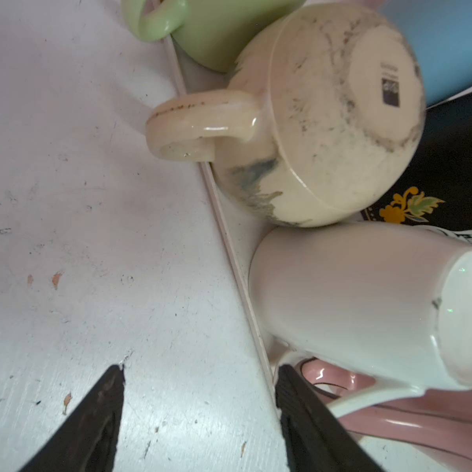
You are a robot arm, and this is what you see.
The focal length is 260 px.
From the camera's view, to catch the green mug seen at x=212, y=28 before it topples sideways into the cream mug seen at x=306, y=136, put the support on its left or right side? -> right
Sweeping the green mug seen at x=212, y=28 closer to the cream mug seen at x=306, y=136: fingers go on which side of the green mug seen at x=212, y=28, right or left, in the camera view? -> left
